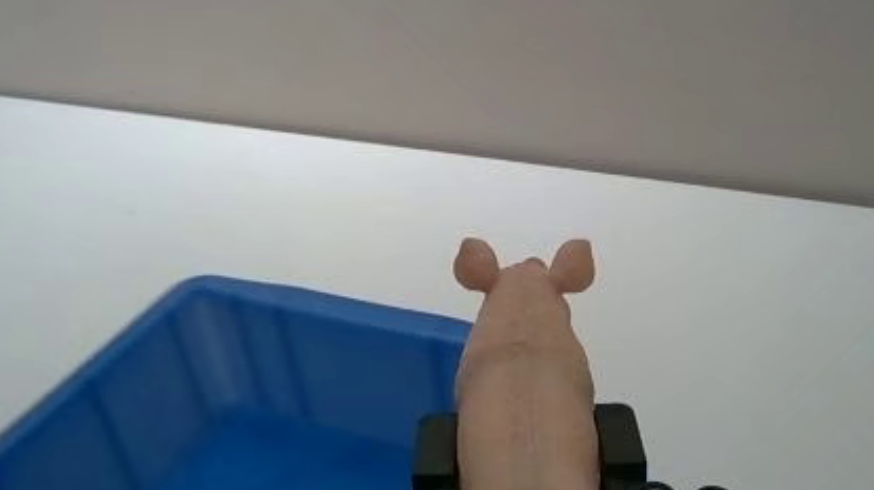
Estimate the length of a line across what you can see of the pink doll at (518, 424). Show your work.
Actual size ≈ 2.5 cm
Endpoints: (460, 424), (592, 424)
Size in pixels = 592 - 460 = 132 px
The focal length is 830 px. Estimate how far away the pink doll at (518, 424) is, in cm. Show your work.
Depth = focal length × actual size / size in pixels = 830 × 2.5 / 132 = 15.7 cm
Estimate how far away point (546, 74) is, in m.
0.562
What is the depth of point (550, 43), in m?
0.549
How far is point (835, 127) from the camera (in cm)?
50.2
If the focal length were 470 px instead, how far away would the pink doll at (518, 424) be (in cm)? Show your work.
Depth = focal length × actual size / size in pixels = 470 × 2.5 / 132 = 8.9 cm
